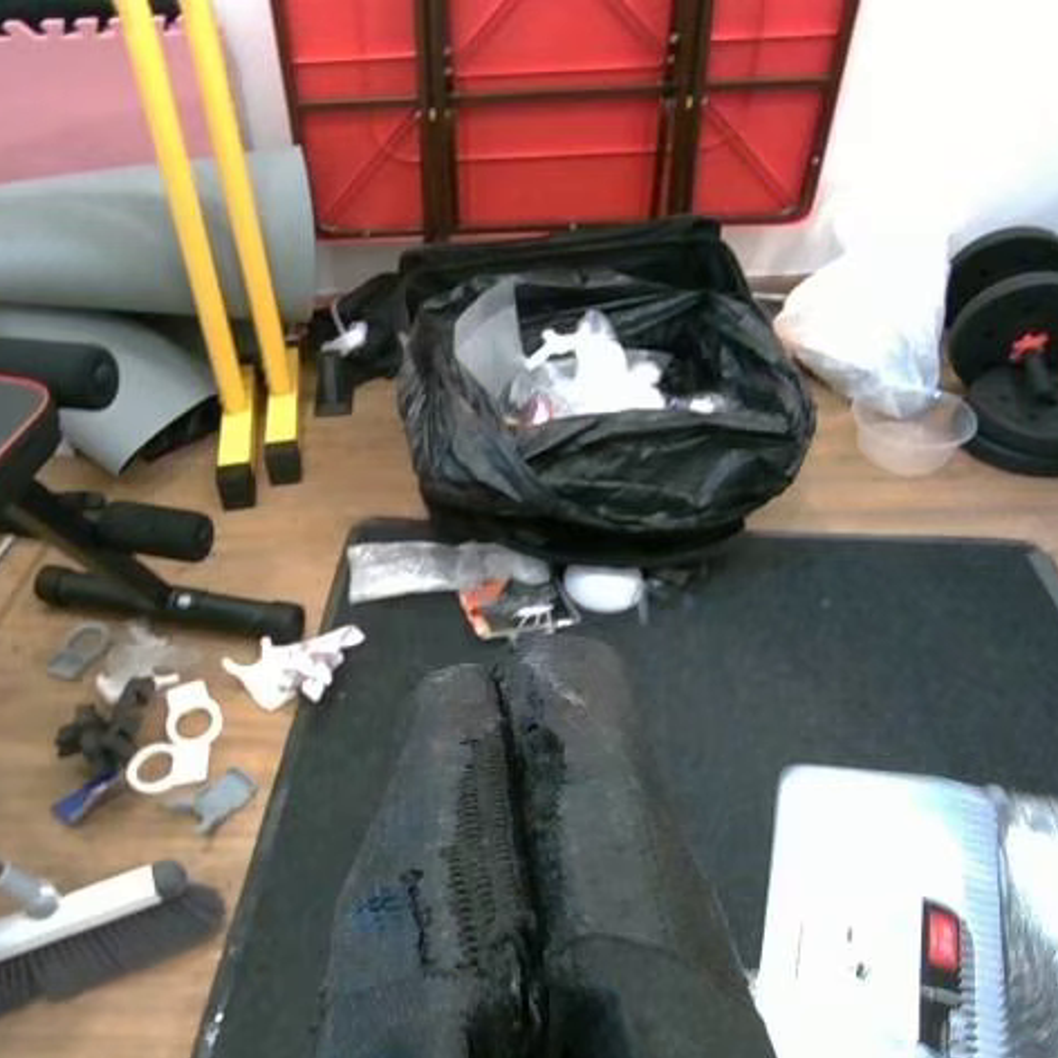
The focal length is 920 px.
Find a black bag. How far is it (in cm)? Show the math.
Pixel: (628, 487)
Opposite edges: (404, 416), (812, 416)
Size in pixels = 812 - 404 = 408 px
Actual size ≈ 47.9 cm
Depth = focal length * actual size / size in pixels = 920 * 47.9 / 408 = 108.0 cm
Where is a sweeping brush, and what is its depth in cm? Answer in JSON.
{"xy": [115, 929], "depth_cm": 83.4}
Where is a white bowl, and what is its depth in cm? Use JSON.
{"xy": [913, 447], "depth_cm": 131.0}
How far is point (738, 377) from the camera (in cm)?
115.0
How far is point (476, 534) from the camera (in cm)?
117.2
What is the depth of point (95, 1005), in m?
0.84
